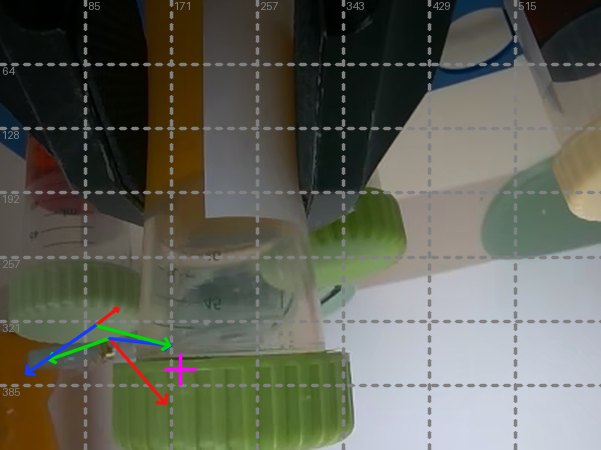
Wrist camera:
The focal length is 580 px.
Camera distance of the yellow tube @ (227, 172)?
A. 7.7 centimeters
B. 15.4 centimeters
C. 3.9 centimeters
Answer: A.
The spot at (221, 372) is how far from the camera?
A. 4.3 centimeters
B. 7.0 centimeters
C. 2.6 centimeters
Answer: B.
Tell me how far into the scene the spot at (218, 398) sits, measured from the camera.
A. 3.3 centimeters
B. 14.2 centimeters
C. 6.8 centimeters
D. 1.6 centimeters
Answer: C.
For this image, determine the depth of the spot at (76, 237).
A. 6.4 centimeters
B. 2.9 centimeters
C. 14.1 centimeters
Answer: C.
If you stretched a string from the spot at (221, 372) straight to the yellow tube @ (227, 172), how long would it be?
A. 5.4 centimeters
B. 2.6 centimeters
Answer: B.
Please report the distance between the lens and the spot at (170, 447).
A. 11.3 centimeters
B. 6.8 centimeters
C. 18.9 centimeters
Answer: B.
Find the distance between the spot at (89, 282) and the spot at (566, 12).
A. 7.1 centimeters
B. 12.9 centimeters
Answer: B.
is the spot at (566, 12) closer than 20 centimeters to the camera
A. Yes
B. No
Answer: A.
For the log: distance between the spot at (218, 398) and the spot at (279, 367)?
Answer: 0.8 centimeters
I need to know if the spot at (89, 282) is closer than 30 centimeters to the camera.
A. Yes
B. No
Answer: A.
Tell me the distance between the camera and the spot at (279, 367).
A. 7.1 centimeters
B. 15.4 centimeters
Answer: A.
